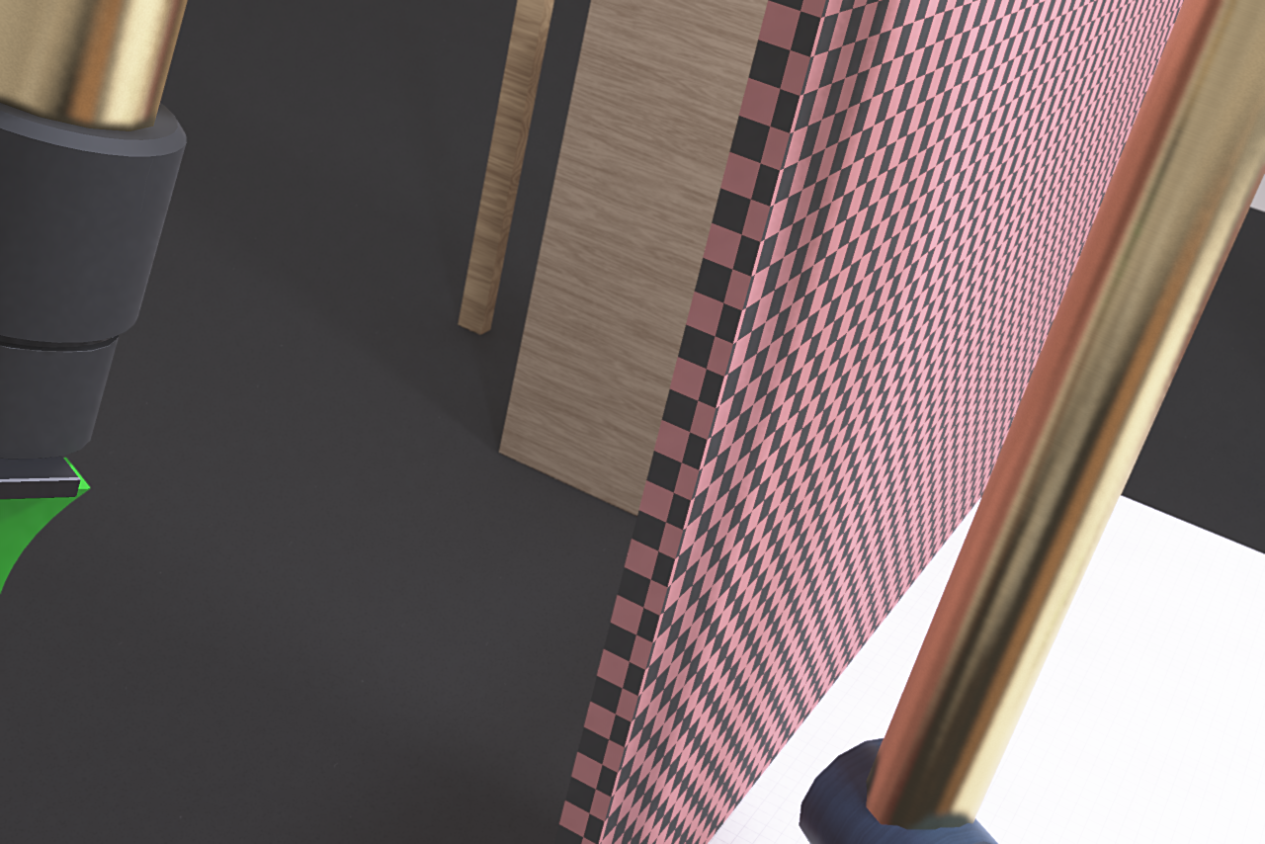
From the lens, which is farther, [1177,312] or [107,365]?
[1177,312]

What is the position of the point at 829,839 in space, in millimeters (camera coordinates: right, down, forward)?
(90, 191, 741)

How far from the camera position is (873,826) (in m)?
0.724

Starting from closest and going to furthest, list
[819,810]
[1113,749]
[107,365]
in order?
[107,365] → [819,810] → [1113,749]

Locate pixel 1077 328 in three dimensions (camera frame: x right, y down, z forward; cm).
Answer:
(17.2, -3.6, 62.4)

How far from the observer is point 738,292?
0.588m

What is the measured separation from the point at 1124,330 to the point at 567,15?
5.018 metres

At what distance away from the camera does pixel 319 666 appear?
6.728 ft

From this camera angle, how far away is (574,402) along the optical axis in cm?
254.1

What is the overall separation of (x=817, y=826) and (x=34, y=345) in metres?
0.467

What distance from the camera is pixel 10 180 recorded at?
0.378 meters

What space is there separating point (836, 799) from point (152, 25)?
1.615 feet

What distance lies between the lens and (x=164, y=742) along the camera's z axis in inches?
73.42

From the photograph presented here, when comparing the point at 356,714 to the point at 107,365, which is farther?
the point at 356,714

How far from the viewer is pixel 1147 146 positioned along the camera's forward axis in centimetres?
59.5

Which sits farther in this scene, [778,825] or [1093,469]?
[778,825]

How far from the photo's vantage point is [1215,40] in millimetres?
571

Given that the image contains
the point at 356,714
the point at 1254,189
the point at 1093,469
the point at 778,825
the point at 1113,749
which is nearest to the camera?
the point at 1254,189

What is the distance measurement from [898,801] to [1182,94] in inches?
12.79

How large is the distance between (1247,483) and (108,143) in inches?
122.79

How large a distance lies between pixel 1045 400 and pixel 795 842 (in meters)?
0.394

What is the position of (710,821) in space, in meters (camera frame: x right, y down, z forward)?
(0.043, 0.222, 0.899)

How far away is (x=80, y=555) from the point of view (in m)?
2.149
